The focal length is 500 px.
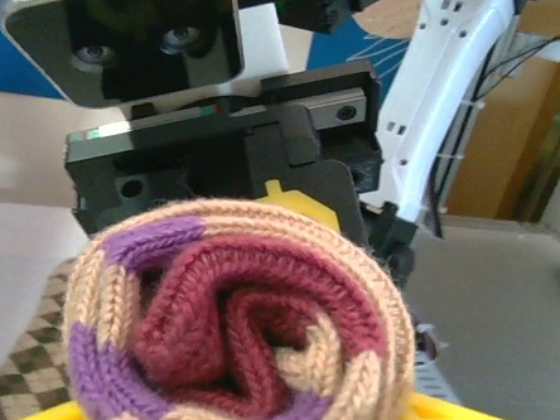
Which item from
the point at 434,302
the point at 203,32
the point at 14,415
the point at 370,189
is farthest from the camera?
the point at 434,302

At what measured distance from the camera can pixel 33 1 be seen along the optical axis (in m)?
0.081

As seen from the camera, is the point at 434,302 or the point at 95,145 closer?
the point at 95,145

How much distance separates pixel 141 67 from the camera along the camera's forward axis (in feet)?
0.343

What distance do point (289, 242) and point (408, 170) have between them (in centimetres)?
35.8

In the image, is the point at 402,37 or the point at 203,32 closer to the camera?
the point at 203,32

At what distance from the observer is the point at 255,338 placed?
2.77 inches

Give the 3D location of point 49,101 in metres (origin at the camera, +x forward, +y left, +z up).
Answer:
(0.649, 0.309, 0.146)

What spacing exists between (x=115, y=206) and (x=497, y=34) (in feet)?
1.221

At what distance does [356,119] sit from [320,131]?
0.011m

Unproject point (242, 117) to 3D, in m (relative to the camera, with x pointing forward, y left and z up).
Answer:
(0.139, 0.011, 0.026)

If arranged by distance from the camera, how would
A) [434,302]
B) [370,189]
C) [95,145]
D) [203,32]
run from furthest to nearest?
[434,302] > [370,189] > [95,145] > [203,32]

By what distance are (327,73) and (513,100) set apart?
102.3cm

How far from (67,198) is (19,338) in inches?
13.75

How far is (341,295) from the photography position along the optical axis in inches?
2.71

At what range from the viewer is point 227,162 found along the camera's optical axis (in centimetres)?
13.9

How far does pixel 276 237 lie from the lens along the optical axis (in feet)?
0.230

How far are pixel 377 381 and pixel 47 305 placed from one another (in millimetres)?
441

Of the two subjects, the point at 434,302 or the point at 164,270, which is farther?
the point at 434,302

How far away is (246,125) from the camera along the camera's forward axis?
5.41 inches

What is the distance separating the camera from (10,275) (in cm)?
47.7

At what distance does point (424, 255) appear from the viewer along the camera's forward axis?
724 millimetres

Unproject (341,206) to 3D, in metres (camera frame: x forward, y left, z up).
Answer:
(0.128, -0.015, 0.001)
